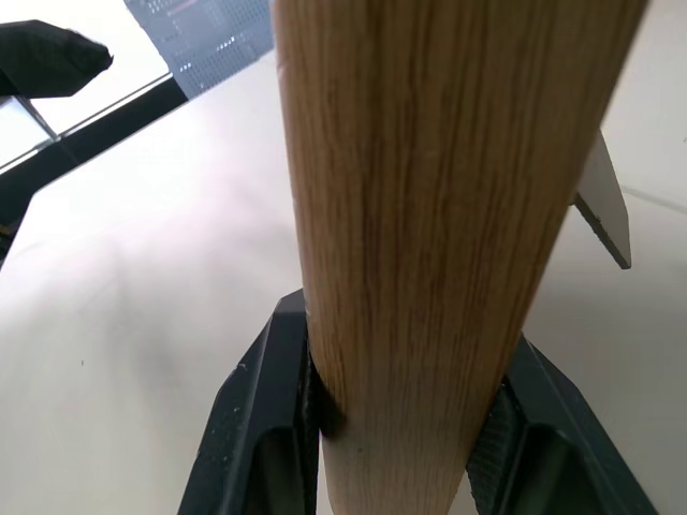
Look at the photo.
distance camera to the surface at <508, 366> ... 65 mm
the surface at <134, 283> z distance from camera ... 334 mm
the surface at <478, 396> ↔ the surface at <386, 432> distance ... 15 mm
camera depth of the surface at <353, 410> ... 63 mm
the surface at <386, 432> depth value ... 66 mm
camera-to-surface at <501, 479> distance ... 63 mm
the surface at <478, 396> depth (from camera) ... 62 mm
